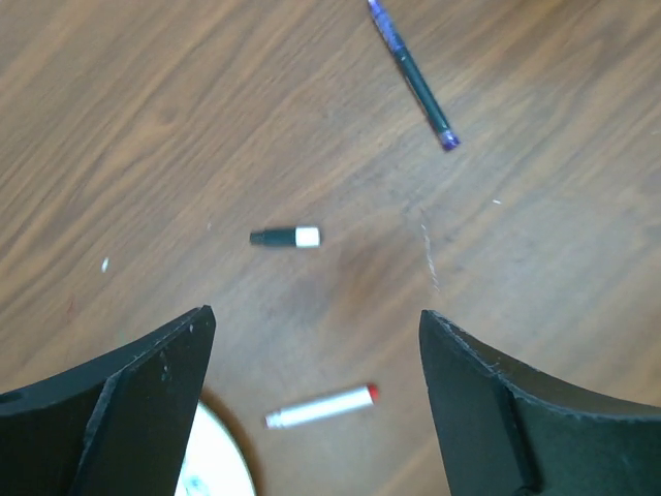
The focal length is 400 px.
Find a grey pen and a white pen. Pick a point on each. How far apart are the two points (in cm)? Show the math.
Grey pen: at (409, 69), depth ≈ 27.0 cm
White pen: at (364, 397), depth ≈ 28.2 cm
Difference in the image plane ≈ 22.7 cm
Depth difference = 28.2 - 27.0 = 1.2 cm
Total distance = √(difference in the image plane² + depth difference²) = √(22.7² + 1.2²) = 22.7 cm
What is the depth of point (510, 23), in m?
0.269
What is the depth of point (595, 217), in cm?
26.9
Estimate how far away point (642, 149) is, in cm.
26.4
